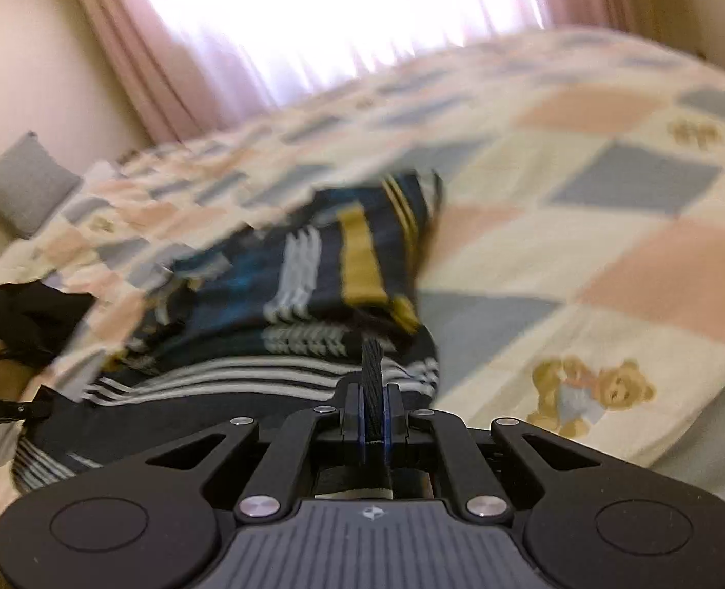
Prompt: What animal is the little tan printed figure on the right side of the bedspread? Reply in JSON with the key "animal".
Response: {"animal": "teddy bear"}

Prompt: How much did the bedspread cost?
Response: Can't tell from the photo.

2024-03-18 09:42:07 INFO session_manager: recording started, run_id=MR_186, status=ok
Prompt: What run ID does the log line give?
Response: The run ID in the log line is MR_186.

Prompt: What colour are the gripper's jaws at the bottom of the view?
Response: Black

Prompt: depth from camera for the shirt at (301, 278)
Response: 36.5 centimetres

